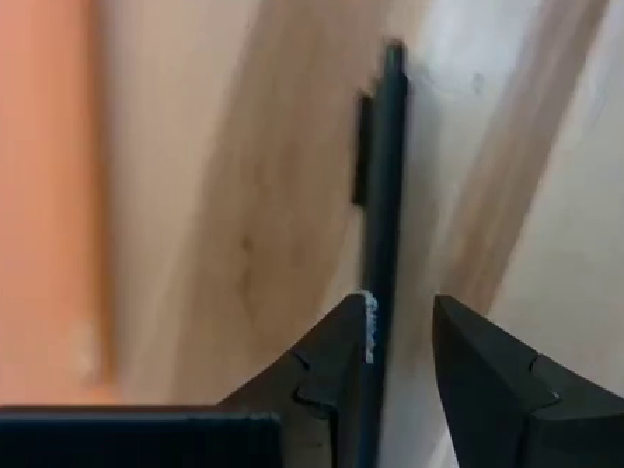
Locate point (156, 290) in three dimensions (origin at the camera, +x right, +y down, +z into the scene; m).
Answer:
(-0.045, 0.017, 0.139)

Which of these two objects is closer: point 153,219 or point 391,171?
point 391,171

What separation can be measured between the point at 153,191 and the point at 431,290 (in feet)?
0.279

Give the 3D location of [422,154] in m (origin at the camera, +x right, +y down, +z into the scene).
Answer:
(0.031, -0.022, 0.125)

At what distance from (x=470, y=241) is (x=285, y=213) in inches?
2.10

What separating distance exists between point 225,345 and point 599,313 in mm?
109

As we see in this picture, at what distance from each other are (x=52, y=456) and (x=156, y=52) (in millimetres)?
120

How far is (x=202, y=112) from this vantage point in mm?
132

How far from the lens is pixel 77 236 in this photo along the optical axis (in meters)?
0.141

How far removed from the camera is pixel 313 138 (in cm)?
12.9

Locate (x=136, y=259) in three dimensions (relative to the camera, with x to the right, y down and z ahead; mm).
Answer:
(-51, 8, 140)

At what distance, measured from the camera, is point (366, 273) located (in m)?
0.116

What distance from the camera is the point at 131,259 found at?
0.459 ft

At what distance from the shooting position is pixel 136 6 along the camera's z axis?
133mm

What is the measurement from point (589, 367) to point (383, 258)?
2.79 inches

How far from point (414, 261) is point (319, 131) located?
4.6 cm

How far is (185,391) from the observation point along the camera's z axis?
14.0 cm

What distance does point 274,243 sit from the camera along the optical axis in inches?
5.24

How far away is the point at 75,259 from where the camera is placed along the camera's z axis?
0.141m
